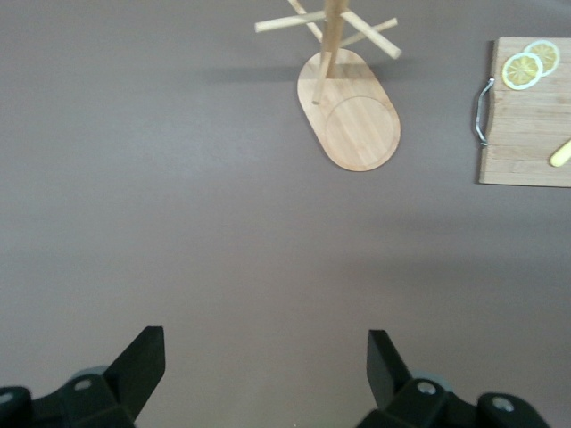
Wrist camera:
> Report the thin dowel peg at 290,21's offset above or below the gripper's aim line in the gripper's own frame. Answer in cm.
The TCP, moving up or down in the end effector's frame to center on the thin dowel peg at 290,21, needs to go 26.5 centimeters up.
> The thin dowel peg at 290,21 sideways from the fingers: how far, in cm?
Roughly 1.2 centimeters right for the thin dowel peg at 290,21.
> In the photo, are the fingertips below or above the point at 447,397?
In the photo, the fingertips are above the point at 447,397.
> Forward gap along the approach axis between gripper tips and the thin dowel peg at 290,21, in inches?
Around 10.0 inches forward.
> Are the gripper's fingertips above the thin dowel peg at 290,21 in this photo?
No.
